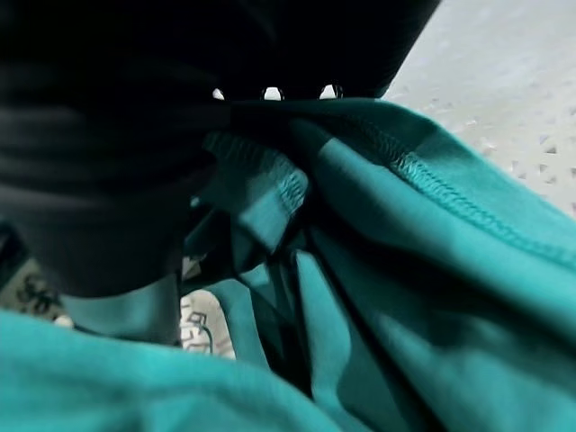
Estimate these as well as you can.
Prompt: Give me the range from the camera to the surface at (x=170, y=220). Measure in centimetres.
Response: 7.1cm

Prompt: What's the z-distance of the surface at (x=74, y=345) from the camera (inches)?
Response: 2.8in

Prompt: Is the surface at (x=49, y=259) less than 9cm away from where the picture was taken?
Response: yep

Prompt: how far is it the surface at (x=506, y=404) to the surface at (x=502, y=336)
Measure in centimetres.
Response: 1.8cm

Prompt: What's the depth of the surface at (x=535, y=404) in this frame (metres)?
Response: 0.075m

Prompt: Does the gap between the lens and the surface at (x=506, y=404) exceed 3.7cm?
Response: yep

